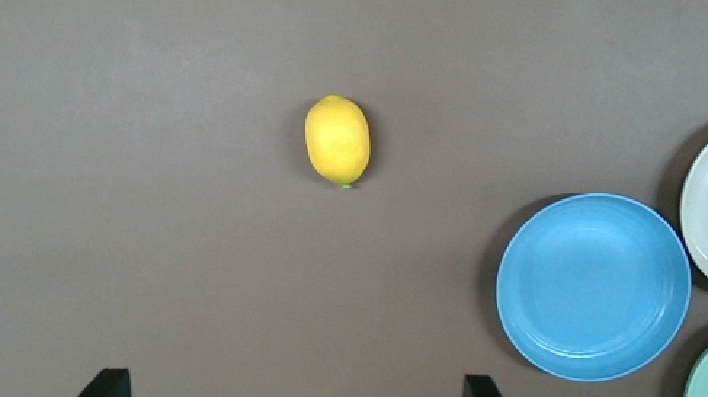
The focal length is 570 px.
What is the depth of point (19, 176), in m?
0.61
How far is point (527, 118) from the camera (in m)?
0.59
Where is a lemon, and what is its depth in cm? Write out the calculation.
Pixel: (338, 140)
Opposite edges: (338, 95), (338, 183)
Apparent size = 183 - 95 = 88 px
True size ≈ 8.8 cm
Depth = focal length · true size / apparent size = 570 · 8.8 / 88 = 57.0 cm
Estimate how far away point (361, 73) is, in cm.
59.0
